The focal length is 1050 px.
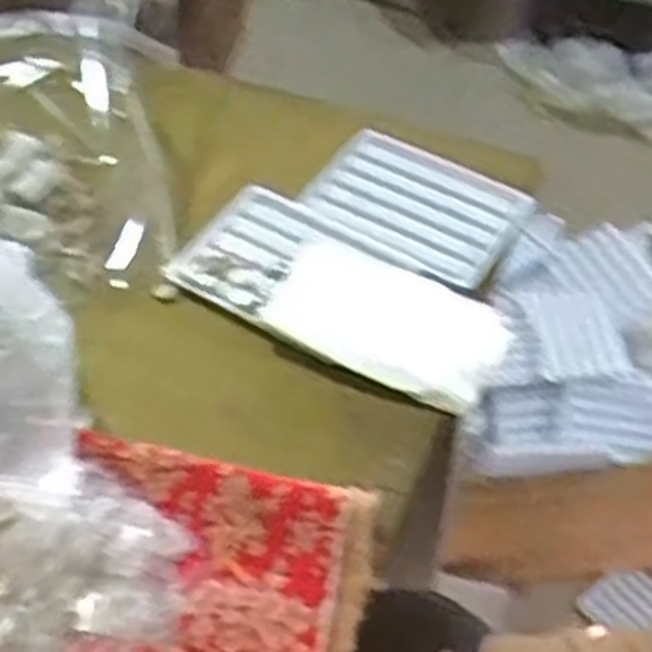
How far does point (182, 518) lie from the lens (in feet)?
1.73

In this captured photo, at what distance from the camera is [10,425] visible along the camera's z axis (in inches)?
19.14

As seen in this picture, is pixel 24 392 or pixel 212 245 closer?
pixel 24 392

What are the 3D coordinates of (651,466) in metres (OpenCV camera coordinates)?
(0.322, 0.139, 1.030)

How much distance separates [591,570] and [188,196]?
0.74 m

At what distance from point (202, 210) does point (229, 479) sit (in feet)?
0.82

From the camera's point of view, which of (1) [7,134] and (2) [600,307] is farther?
(2) [600,307]

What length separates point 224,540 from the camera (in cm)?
51.7

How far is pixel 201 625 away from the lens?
1.612ft

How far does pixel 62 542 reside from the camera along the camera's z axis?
50.7 centimetres

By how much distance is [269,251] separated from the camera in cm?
65.1

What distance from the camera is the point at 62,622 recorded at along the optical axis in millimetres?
488

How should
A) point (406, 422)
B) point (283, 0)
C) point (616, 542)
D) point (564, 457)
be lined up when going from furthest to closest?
point (283, 0) > point (616, 542) > point (564, 457) > point (406, 422)

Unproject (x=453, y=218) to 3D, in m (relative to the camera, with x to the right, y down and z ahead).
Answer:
(0.082, -0.069, 0.665)

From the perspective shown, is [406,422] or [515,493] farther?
[515,493]

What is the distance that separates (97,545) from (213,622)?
0.227 ft

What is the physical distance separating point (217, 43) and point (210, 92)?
0.982ft

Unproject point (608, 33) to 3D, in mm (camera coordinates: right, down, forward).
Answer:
(468, -484, 1719)

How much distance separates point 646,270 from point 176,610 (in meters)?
0.74

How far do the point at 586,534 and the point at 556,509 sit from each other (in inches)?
3.59

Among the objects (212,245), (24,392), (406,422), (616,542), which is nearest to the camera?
(24,392)

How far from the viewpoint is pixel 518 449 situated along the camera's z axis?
3.273ft

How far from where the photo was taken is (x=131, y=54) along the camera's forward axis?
67.8 cm
